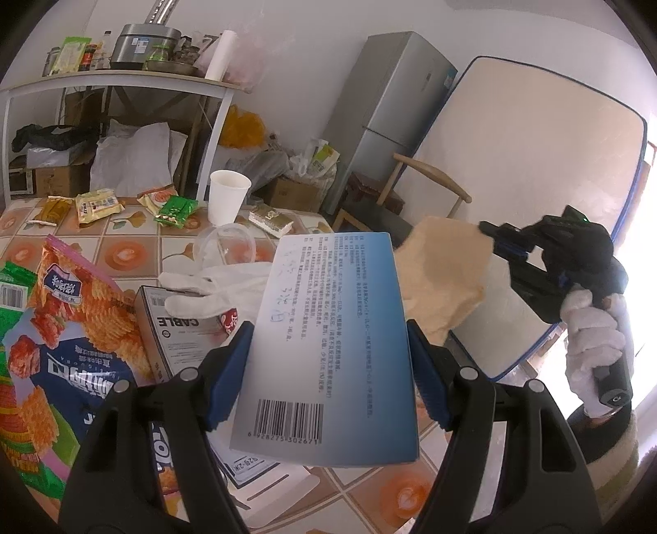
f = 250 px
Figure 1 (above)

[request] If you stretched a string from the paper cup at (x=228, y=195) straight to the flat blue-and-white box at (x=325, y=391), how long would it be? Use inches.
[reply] 14.3 in
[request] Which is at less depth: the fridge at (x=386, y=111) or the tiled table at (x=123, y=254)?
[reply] the tiled table
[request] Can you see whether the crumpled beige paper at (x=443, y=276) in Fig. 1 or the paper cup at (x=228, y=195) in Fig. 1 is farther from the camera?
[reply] the paper cup
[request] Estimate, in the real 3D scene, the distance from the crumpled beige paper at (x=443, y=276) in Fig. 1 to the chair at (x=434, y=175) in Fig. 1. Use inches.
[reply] 40.8 in
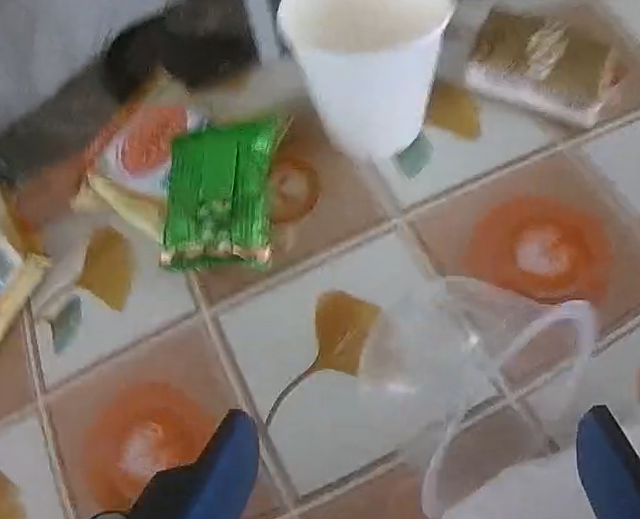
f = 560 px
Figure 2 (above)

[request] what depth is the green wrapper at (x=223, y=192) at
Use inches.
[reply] 9.5 in
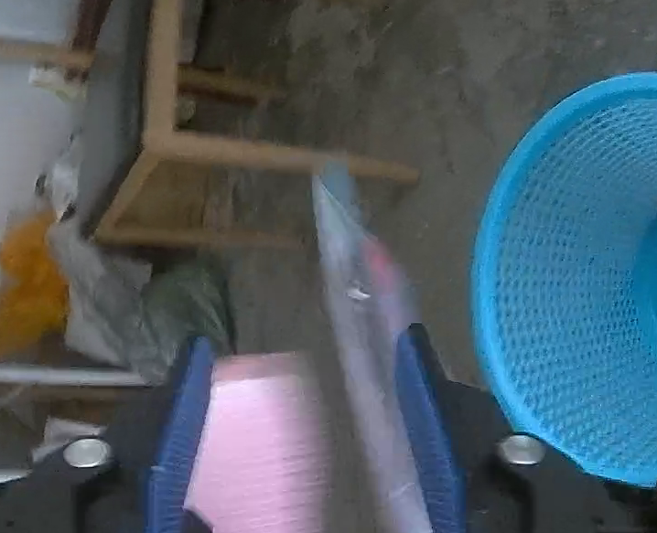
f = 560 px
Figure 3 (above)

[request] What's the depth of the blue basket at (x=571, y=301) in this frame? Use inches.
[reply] 16.3 in
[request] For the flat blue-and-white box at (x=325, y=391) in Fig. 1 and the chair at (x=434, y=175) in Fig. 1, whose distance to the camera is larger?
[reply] the chair
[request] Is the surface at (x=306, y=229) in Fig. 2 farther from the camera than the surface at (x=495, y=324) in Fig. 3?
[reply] no
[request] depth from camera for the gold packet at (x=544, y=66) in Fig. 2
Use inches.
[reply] 10.1 in
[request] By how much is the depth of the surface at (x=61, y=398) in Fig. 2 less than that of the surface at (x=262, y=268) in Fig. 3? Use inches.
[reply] 36.6 in
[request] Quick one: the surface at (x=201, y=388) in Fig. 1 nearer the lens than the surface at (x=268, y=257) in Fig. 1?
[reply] yes
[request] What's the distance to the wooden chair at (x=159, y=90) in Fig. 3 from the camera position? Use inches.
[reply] 22.8 in
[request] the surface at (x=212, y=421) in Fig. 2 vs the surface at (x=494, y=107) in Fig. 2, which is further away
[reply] the surface at (x=494, y=107) in Fig. 2
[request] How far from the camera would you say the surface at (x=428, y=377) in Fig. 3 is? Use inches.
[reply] 4.0 in
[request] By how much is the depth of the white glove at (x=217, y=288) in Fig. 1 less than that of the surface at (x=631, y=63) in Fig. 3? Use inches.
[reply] 9.8 in
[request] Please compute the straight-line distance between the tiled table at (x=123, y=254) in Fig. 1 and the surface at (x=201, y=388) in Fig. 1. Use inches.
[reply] 11.9 in
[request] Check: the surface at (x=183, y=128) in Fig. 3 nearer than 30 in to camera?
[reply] no
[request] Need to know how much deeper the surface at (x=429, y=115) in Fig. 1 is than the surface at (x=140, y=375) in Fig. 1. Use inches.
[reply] 58.2 in
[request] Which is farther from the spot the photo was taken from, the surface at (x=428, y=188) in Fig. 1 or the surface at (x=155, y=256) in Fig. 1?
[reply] the surface at (x=428, y=188) in Fig. 1
